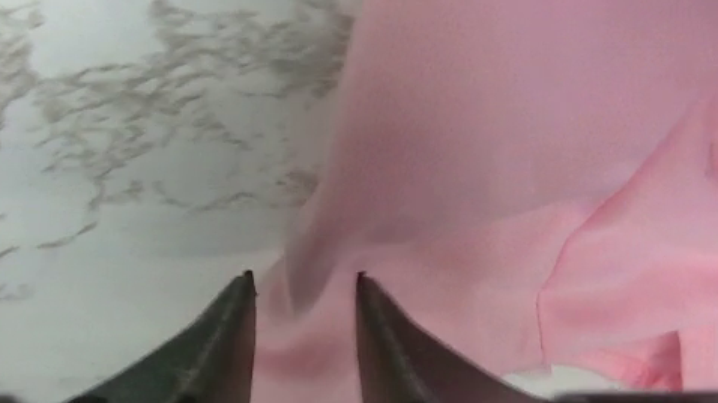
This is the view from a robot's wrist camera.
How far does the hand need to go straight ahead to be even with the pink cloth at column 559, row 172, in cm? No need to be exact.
2 cm ahead.

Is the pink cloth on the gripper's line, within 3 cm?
no

